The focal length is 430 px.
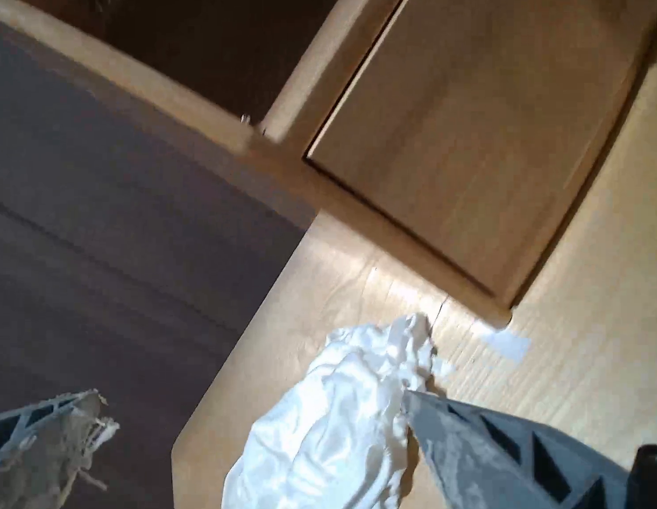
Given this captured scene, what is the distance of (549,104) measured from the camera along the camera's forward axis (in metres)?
0.234

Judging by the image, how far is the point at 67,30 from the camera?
6.94 inches

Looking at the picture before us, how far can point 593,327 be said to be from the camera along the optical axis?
21.4 cm

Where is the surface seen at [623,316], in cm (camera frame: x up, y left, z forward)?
(-2.8, -14.2, 20.5)

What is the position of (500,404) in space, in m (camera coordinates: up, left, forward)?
(-0.079, -0.094, 0.233)

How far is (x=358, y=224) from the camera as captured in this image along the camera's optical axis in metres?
0.211

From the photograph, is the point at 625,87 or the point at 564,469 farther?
the point at 625,87

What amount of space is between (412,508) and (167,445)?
1.062 metres

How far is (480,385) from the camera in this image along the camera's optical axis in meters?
0.250

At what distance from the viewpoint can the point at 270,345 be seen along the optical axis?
49.1 cm

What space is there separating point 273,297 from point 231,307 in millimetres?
592

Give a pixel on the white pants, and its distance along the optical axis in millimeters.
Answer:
(310, 505), 262 millimeters

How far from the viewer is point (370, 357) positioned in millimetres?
301

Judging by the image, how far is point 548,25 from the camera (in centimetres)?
22.4

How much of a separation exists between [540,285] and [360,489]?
15.7cm

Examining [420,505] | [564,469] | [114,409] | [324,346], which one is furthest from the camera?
[114,409]

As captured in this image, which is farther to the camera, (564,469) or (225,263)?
(225,263)

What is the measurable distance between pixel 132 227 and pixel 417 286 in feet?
2.805
